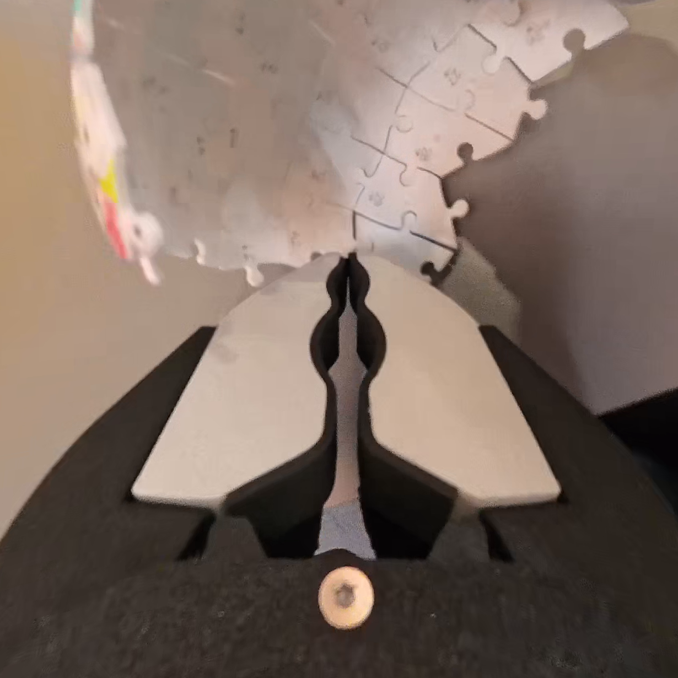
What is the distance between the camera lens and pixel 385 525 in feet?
0.503

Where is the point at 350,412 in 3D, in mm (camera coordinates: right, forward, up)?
(4, 160, -25)

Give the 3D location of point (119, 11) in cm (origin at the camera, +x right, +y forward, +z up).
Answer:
(-3.6, 6.8, 5.3)

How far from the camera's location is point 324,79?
0.131m

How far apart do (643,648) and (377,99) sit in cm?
14.5

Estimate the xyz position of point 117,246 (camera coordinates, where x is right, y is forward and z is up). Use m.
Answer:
(-0.035, 0.070, 0.015)

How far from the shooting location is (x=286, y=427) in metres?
0.075

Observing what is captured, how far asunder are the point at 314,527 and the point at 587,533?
11.3cm

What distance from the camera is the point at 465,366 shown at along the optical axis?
0.085m

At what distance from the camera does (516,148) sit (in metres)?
0.150

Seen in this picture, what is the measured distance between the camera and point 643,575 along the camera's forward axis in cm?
5.7

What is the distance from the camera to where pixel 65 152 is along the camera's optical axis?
8.53 inches

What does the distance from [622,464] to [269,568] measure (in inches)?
2.08

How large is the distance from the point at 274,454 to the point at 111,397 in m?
0.146

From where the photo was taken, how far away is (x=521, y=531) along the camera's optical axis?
62 millimetres

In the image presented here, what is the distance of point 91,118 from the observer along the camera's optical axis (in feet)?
0.204

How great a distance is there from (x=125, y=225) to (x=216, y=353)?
32mm
